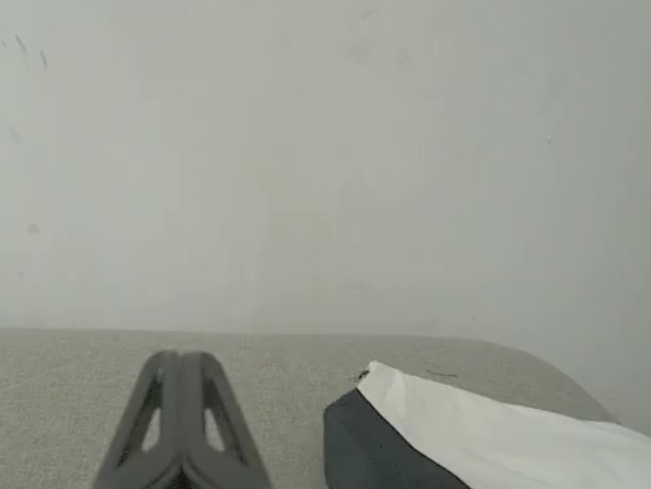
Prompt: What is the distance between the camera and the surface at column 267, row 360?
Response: ~446 mm

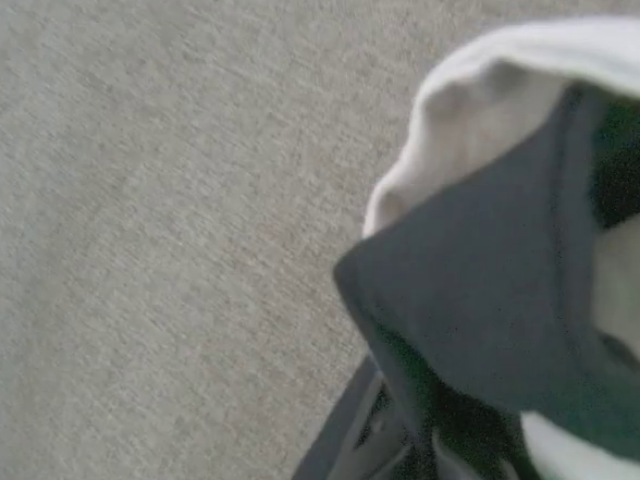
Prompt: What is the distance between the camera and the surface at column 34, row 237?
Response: ~184 mm

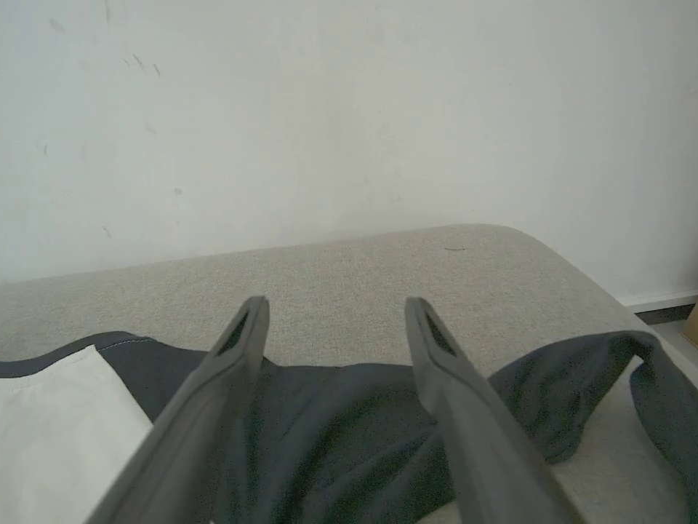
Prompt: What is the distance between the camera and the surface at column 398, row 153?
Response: ~509 mm

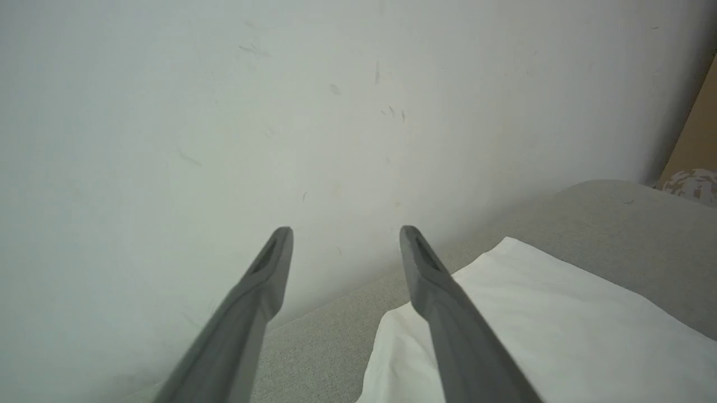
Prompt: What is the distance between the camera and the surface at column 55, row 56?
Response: ~245 mm

